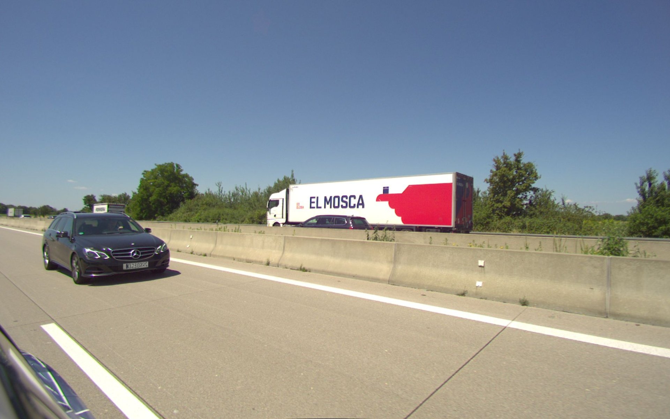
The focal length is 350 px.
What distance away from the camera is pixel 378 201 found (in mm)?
21991

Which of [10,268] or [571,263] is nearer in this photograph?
[571,263]

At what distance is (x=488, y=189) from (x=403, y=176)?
4890mm

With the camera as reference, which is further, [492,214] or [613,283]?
[492,214]

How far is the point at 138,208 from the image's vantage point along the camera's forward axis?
7822 centimetres

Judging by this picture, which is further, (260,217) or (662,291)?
(260,217)

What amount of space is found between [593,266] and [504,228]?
48.7 feet

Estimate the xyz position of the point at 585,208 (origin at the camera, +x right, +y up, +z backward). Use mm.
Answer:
(21298, -59, -29012)

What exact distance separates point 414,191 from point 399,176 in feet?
4.40

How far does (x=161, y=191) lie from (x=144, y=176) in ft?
21.8

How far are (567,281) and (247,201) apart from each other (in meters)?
55.0

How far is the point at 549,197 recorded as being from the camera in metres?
30.2

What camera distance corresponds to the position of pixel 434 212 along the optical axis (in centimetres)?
1945

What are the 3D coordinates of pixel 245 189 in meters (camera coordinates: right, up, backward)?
(-13.83, 3.04, -57.24)

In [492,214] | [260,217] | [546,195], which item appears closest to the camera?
[492,214]

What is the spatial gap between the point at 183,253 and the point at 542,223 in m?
26.6

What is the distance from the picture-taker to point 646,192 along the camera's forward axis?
22851mm

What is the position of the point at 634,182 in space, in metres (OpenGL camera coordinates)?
(20.54, 1.72, -23.46)

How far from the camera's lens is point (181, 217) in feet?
213

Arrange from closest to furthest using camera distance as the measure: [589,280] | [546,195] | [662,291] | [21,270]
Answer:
[662,291] < [589,280] < [21,270] < [546,195]

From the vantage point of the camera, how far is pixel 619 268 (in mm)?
4875

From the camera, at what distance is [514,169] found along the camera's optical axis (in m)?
31.4

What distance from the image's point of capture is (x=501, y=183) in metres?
17.4
